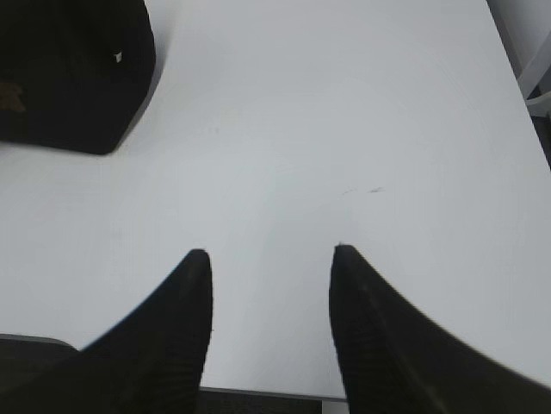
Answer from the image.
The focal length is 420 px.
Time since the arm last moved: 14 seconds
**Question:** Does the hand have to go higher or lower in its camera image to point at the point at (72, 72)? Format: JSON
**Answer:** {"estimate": "up"}

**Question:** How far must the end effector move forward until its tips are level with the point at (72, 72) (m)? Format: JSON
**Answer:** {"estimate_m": 0.242}

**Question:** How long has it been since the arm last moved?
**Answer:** 14 seconds

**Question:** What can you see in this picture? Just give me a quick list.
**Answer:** Two gripper fingers, a tabletop, a dark object

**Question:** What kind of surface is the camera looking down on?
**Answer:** It is looking down on a plain, pale, mostly bare tabletop with a couple of small dark marks.

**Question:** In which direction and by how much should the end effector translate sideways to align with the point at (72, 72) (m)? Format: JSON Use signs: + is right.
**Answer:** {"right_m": -0.150}

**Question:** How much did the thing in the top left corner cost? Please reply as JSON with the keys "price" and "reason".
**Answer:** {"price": null, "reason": "The photo can't show what it cost."}

